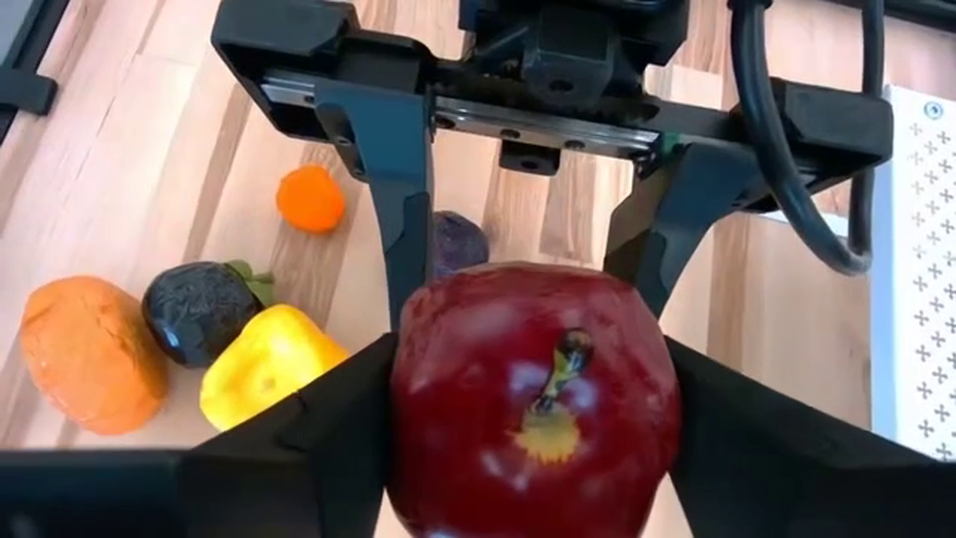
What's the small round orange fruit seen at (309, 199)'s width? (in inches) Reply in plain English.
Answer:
Around 1.5 inches across.
